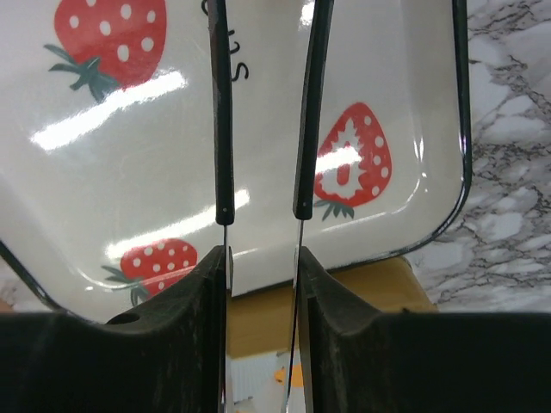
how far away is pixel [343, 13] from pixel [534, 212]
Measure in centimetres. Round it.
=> Roughly 18 cm.
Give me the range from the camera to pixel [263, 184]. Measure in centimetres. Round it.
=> Somewhere near 19 cm.
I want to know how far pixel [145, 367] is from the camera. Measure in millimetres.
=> Looks like 51 mm.
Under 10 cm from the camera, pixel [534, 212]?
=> No.
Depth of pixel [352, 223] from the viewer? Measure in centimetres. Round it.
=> Depth: 21 cm.
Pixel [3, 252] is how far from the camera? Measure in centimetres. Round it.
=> Close to 19 cm.
